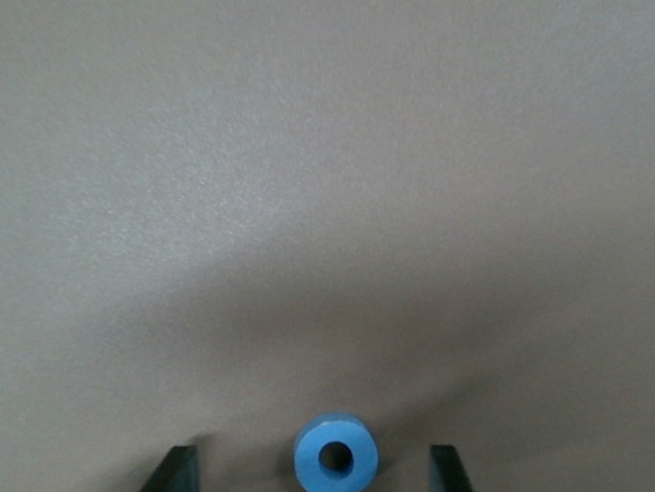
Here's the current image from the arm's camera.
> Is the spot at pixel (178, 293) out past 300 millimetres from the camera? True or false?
False.
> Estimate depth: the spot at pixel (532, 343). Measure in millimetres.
Approx. 169 millimetres.
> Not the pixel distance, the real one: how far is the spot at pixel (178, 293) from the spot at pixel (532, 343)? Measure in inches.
Approx. 4.5 inches.
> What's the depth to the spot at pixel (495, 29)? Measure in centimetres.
Approx. 16.9 centimetres.
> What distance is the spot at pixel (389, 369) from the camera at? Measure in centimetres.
Approx. 16.6 centimetres.
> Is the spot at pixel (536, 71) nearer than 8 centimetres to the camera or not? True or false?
False.
